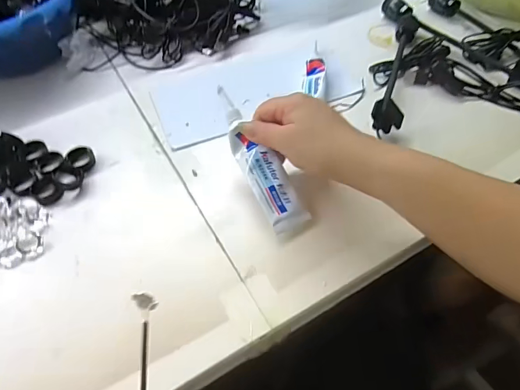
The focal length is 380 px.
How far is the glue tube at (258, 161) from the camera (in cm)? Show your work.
Edge pixels: (218, 85), (296, 231)
Actual size ≈ 15.3 cm
Size in the image = sqrt((296 - 218)^2 + (231 - 85)^2) = 166 px
Distance from the camera = focal length * actual size / size in the image = 380 * 15.3 / 166 = 35.0 cm
